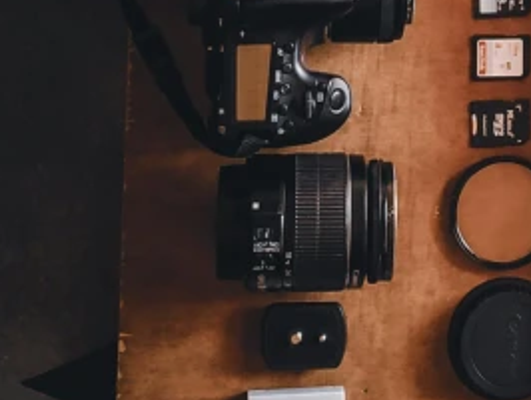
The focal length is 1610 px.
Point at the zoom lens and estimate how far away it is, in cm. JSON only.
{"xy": [306, 223], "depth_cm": 78.0}
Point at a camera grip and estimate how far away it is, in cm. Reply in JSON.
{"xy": [272, 95], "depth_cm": 76.9}
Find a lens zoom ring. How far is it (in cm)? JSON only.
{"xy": [320, 223], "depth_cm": 78.1}
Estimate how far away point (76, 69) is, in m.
0.89
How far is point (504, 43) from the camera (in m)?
0.84
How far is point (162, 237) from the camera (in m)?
0.82
